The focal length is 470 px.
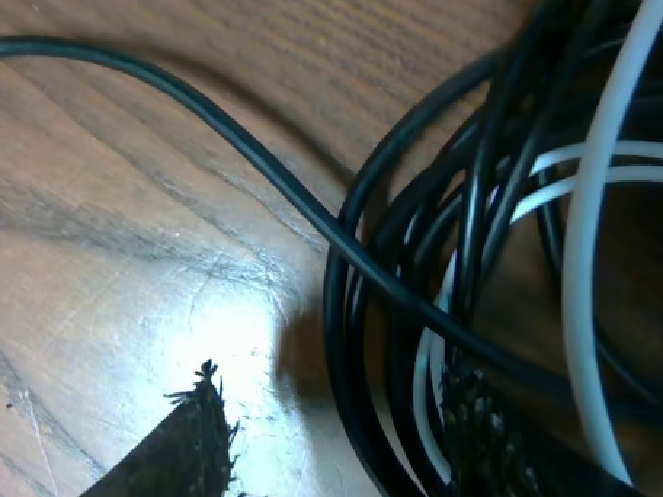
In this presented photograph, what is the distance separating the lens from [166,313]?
0.396ft

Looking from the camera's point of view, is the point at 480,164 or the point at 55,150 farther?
the point at 55,150

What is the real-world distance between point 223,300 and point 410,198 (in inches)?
2.08

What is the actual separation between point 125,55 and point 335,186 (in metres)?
0.063

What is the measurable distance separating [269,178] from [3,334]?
0.288ft

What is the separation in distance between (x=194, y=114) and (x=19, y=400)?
0.302 feet

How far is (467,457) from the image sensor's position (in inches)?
2.71

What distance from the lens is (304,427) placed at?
11.8 centimetres

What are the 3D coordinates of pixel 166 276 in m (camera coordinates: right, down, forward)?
(-0.043, 0.007, 0.120)

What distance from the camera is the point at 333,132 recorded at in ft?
0.375

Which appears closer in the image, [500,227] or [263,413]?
[500,227]

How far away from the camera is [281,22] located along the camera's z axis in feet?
0.377

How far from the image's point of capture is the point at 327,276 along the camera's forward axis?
10.7 cm

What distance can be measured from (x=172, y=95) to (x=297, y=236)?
0.046 metres

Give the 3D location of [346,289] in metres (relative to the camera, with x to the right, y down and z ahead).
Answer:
(0.003, 0.009, 0.108)

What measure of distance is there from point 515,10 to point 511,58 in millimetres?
19

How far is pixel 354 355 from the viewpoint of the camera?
109 mm

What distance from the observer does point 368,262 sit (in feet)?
0.325

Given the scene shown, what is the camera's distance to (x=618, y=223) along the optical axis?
0.108 m

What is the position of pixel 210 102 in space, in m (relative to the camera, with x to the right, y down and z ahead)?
(-0.030, -0.036, 0.114)
